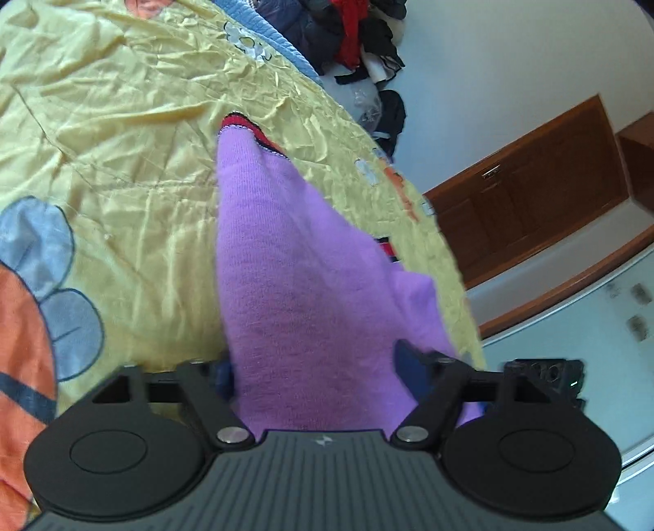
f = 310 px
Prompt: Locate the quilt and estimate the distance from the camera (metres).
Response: (122, 163), 0.133 meters

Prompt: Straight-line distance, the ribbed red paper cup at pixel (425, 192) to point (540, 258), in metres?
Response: I can't spot any ribbed red paper cup.

